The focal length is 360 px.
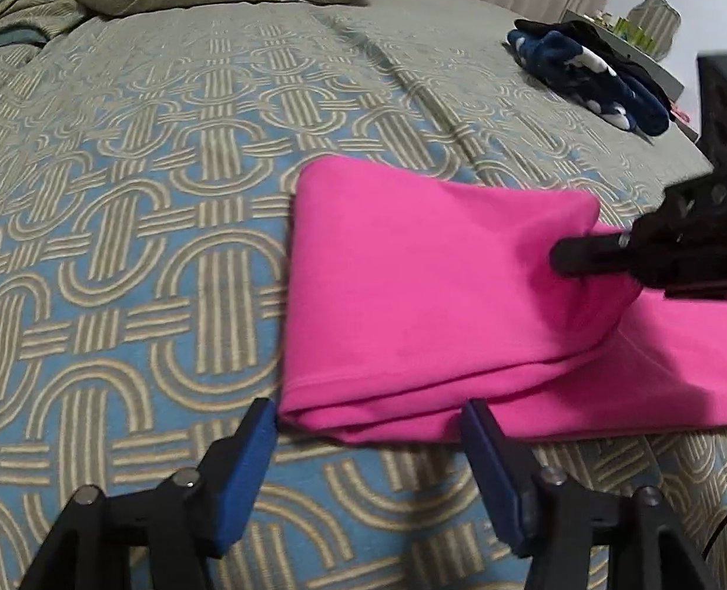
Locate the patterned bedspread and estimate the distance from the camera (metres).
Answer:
(107, 273), 0.142 metres

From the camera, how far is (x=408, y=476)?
4.56 inches

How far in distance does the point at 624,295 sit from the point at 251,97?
11.22 inches

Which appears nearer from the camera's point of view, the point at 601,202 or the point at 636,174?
the point at 601,202

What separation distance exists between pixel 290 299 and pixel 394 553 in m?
0.101

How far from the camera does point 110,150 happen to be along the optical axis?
0.636 feet

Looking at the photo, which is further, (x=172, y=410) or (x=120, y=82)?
(x=120, y=82)

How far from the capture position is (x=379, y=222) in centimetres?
15.7

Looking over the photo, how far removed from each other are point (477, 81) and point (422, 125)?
0.585ft

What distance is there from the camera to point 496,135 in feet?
0.914

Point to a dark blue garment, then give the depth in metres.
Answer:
(588, 80), 0.384 metres

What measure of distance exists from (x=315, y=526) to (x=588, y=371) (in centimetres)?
12.9

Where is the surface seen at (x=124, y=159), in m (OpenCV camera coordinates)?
(-0.157, -0.092, 0.189)

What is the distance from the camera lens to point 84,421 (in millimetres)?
103

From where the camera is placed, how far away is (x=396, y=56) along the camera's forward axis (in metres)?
0.359

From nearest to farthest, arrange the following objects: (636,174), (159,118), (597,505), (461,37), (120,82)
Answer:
(597,505) < (159,118) < (120,82) < (636,174) < (461,37)

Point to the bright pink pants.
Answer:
[418,292]

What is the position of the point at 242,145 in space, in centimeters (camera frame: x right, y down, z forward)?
(-7.7, -9.7, 20.9)

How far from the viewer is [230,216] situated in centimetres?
17.1

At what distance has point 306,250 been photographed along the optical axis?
14.6 centimetres
